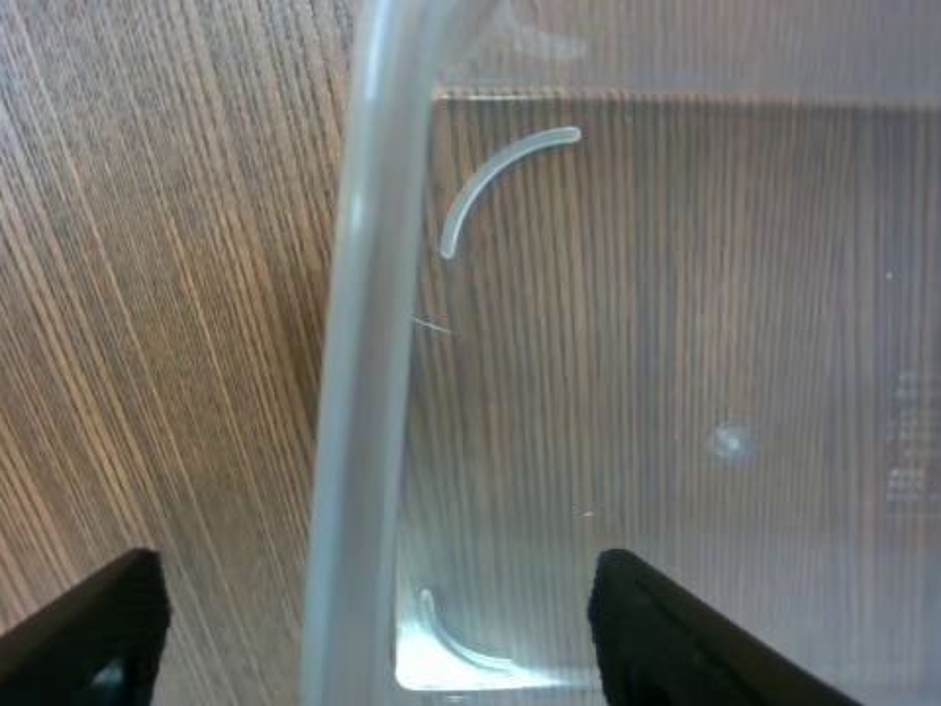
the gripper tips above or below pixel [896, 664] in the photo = above
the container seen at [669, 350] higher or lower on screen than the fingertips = higher
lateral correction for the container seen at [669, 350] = right by 7 centimeters
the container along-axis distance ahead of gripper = 7 centimeters
